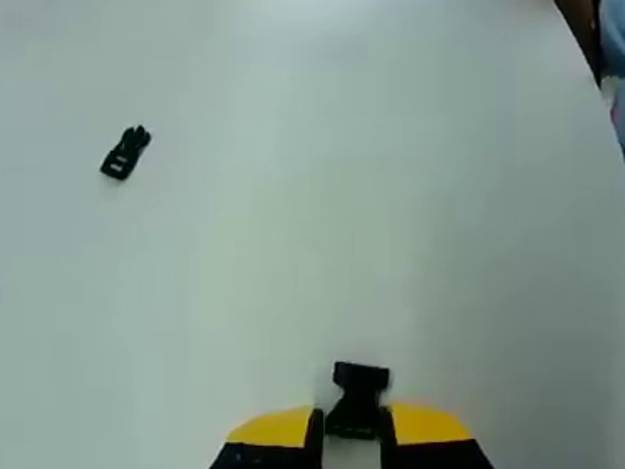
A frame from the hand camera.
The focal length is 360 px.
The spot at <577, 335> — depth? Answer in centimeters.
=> Looks like 12.3 centimeters.
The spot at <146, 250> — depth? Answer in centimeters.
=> Looks like 15.7 centimeters.
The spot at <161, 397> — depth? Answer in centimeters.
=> Looks like 13.3 centimeters.
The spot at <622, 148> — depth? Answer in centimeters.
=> Looks like 18.7 centimeters.
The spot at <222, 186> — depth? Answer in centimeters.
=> Looks like 16.5 centimeters.
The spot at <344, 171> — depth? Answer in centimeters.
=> Looks like 16.2 centimeters.
